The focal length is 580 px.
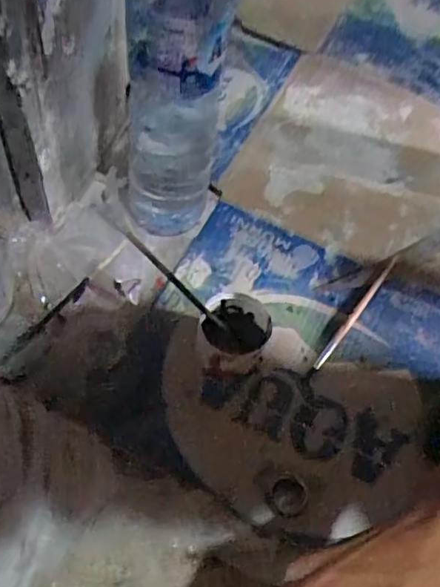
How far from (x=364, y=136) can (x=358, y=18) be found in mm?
272

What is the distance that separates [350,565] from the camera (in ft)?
0.964

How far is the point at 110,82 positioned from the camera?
67.1cm

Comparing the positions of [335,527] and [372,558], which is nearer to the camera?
[372,558]

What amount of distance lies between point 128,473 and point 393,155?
534 millimetres

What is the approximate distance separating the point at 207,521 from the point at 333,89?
61.1cm

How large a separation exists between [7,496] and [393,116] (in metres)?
0.710

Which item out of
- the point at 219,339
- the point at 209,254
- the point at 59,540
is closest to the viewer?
the point at 59,540

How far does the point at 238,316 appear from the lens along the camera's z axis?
0.562m

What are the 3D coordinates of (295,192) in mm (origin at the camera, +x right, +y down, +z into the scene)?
(86, -111, 728)

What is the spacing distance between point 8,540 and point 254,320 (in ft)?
1.023

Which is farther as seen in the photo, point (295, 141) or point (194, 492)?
point (295, 141)

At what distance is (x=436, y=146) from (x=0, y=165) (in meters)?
0.551

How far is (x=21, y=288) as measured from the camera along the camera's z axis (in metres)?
0.602

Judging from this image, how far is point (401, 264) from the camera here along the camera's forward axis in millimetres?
678

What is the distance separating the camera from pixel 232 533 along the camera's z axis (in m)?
0.473

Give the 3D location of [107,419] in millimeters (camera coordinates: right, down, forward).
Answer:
(-102, 114, 514)

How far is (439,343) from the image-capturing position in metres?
0.619

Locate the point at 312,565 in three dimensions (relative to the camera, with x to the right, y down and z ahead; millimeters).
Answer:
(51, 147, 300)

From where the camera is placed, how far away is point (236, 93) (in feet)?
2.634

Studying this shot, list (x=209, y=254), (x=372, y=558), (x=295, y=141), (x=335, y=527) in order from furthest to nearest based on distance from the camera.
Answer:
(x=295, y=141) → (x=209, y=254) → (x=335, y=527) → (x=372, y=558)

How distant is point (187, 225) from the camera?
2.333ft

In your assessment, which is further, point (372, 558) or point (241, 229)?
point (241, 229)
